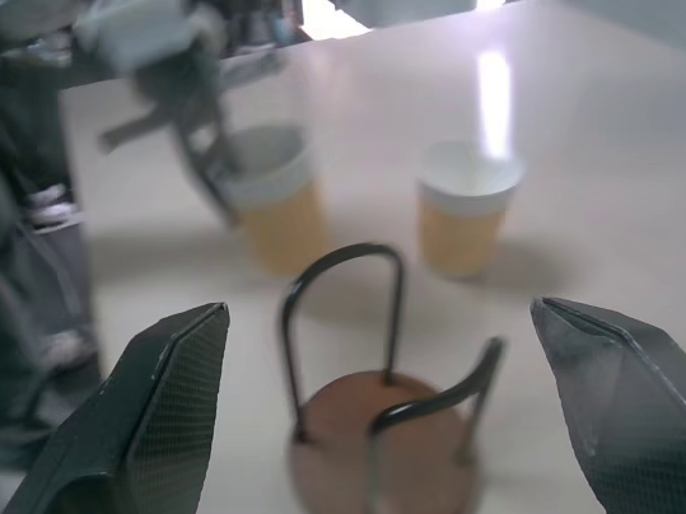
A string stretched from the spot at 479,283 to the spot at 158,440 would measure 332 mm.
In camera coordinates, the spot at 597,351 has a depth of 79 mm.
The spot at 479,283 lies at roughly 373 mm from the camera.
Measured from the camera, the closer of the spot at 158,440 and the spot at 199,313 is the spot at 158,440.
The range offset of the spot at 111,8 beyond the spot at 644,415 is 166 mm.
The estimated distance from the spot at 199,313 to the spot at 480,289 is 305 mm.
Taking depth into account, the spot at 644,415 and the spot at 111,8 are 263 mm apart.
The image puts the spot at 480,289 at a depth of 368 mm.
